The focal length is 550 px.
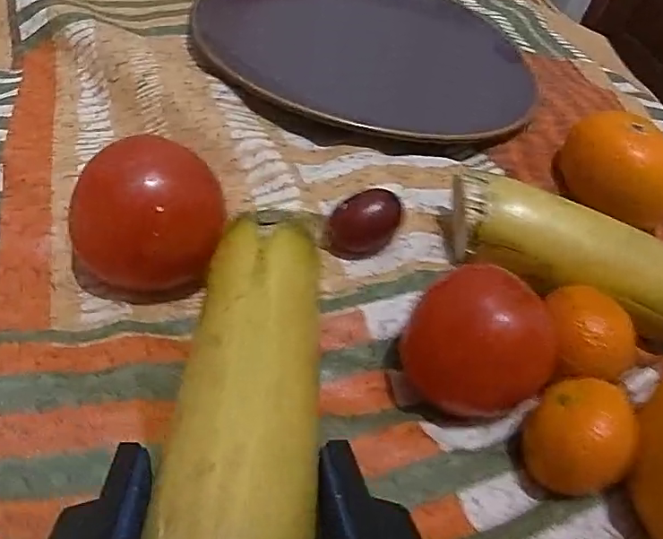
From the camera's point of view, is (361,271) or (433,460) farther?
(361,271)

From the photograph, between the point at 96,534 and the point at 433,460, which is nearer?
the point at 96,534

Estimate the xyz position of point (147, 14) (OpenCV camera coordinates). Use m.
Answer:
(-0.103, -0.154, 0.291)

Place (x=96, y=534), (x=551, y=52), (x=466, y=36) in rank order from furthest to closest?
1. (x=551, y=52)
2. (x=466, y=36)
3. (x=96, y=534)

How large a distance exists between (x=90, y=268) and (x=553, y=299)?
5.81 inches

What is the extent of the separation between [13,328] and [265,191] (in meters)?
0.10

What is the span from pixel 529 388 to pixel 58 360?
13.1 cm

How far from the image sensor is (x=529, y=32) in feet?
1.28

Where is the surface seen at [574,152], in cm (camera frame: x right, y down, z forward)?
(11.7, -5.7, 24.1)

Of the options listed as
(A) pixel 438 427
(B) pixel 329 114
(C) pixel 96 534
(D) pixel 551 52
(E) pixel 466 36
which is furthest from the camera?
(D) pixel 551 52

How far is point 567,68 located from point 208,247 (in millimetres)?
331

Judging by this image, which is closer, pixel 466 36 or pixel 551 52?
pixel 466 36

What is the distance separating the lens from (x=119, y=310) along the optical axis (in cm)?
15.7

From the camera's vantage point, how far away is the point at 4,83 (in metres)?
0.23

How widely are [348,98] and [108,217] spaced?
0.14 m

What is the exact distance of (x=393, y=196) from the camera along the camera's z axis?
0.19 meters

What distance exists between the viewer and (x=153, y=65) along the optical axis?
0.23 meters

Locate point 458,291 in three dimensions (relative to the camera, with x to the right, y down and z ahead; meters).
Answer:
(0.034, 0.005, 0.147)

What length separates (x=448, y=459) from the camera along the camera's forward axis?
142 mm

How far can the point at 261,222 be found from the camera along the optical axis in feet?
0.51

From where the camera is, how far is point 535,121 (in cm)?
28.3

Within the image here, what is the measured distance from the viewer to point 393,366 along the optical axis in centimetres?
16.6

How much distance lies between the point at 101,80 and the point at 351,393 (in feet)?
0.60
